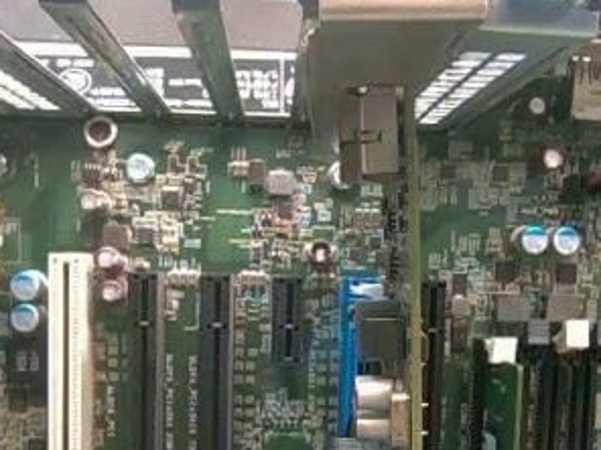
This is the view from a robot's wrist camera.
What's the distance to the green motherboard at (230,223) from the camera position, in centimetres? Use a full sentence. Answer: Measured from the camera, the green motherboard at (230,223) is 23.5 centimetres away.
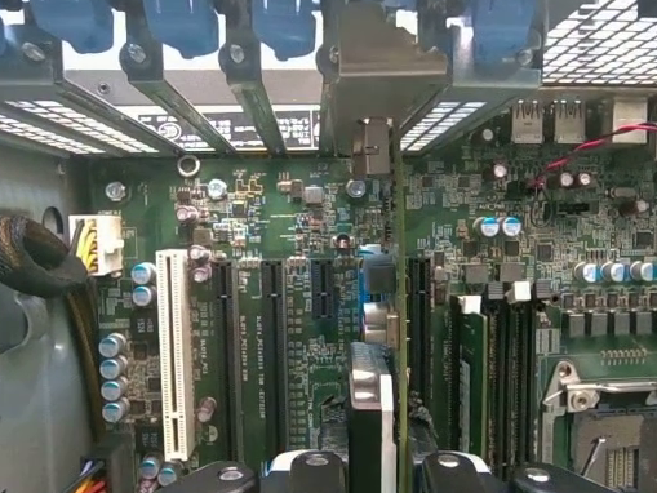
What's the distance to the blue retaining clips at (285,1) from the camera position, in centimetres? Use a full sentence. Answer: Measured from the camera, the blue retaining clips at (285,1) is 9.4 centimetres away.
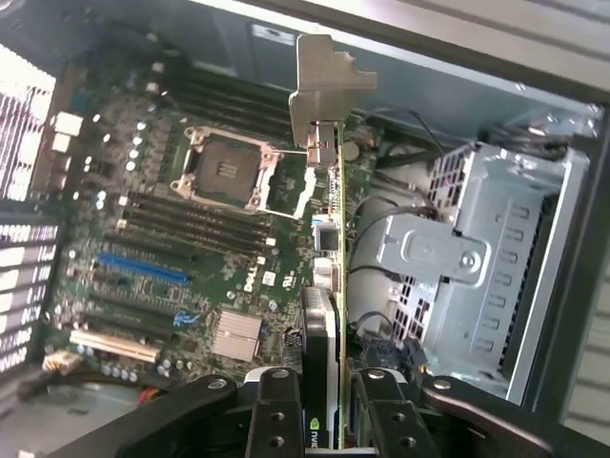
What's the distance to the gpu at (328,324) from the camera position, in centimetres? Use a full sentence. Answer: Measured from the camera, the gpu at (328,324) is 12.9 centimetres away.
